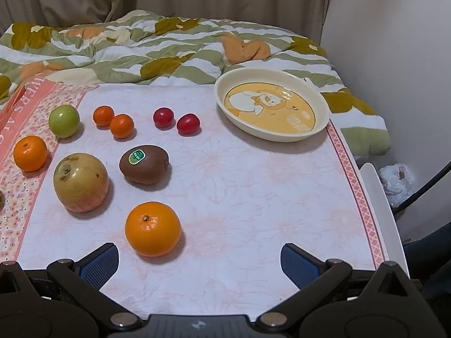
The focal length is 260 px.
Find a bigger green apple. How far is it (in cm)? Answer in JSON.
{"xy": [64, 120], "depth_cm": 35.0}
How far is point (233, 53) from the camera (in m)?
0.870
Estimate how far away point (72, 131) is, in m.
0.364
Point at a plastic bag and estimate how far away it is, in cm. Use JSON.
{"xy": [396, 177], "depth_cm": 66.8}
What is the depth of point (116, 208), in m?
0.305
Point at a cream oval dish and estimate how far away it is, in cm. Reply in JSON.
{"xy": [272, 105], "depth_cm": 42.2}
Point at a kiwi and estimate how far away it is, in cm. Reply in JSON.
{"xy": [145, 163], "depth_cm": 29.8}
